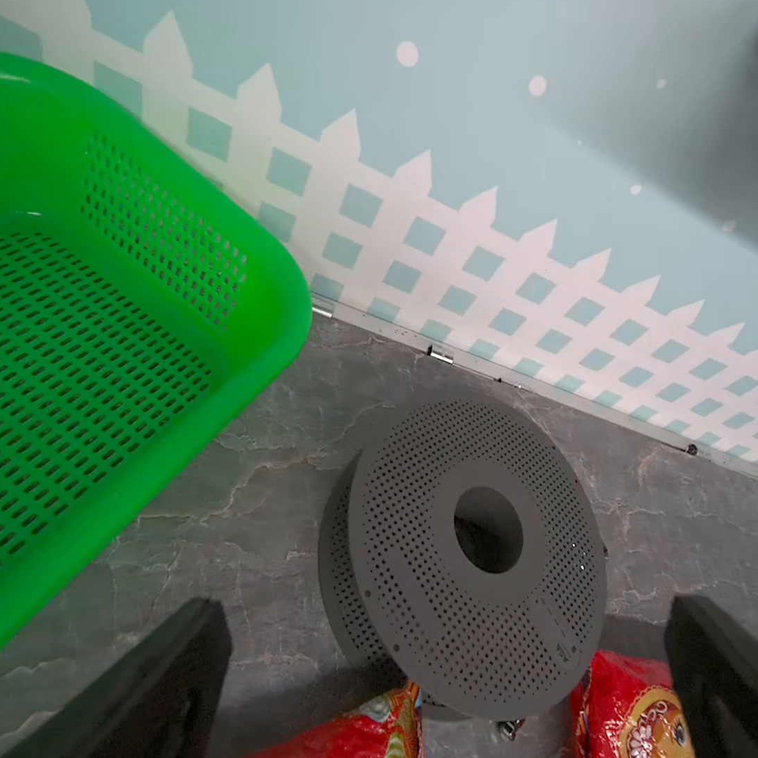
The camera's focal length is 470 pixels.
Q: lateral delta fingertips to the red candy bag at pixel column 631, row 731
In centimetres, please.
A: 12.7 right
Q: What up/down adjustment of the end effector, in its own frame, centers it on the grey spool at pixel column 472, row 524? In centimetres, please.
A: 17.7 down
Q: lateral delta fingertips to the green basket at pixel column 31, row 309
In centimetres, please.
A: 27.5 left
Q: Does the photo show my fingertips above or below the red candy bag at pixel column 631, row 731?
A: Above.
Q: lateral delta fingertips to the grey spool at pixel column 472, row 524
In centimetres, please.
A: 2.6 right
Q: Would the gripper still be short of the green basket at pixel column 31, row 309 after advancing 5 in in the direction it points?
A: Yes.
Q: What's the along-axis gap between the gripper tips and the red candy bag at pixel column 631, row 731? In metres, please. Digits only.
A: 0.111
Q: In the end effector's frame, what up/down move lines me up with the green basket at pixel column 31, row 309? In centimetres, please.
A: 2.4 down
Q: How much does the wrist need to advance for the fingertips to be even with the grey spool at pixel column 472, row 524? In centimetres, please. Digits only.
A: 20.6
